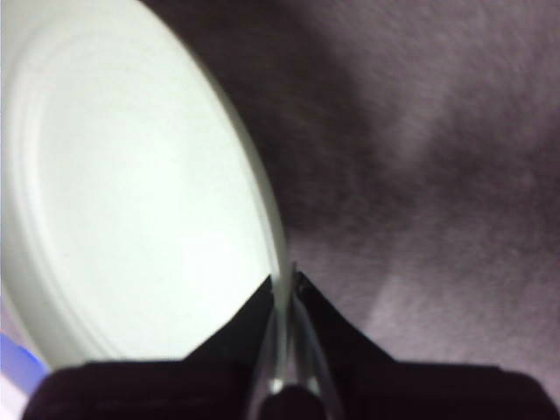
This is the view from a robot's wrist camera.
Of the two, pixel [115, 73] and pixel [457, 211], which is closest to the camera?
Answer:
pixel [457, 211]
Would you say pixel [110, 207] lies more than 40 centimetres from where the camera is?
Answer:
no
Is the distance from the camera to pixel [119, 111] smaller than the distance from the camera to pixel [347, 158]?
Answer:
no
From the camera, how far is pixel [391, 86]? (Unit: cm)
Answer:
12.2
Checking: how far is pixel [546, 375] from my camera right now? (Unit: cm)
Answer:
12.3
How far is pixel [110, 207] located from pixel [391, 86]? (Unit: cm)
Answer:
13.3
